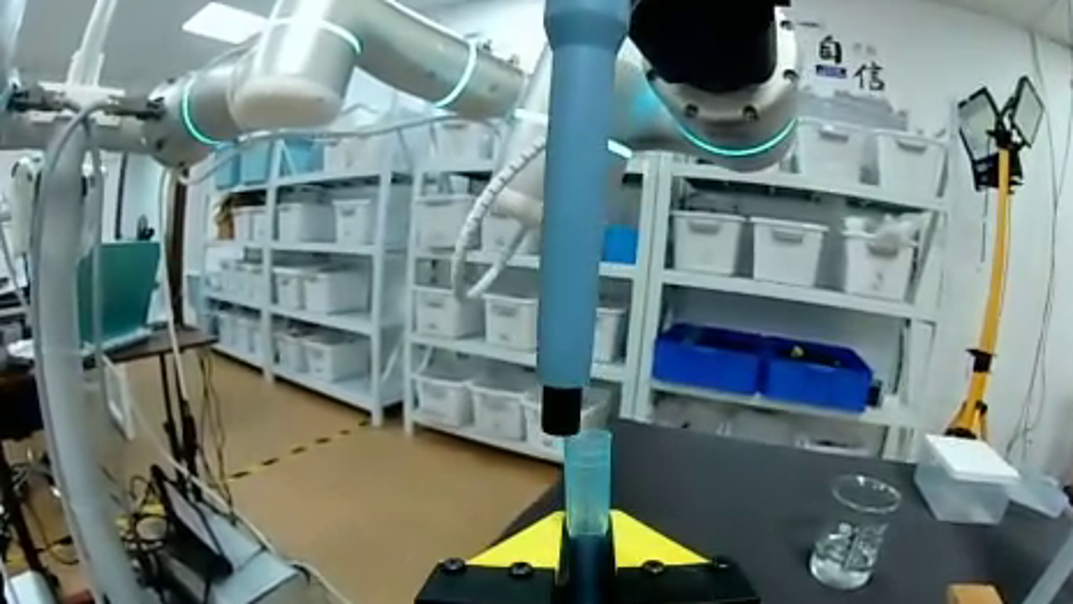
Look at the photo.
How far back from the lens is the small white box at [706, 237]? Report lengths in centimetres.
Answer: 181.8 cm
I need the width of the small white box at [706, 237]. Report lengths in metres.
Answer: 0.253 m
